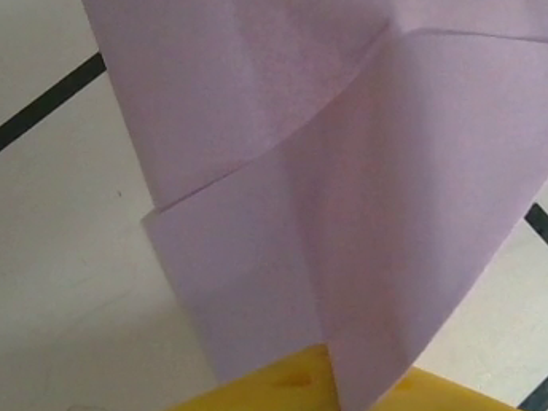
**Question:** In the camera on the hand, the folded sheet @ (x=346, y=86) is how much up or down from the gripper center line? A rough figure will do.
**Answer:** 3 cm up relative to the gripper axis.

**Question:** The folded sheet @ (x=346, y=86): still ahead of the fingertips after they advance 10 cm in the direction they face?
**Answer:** nope

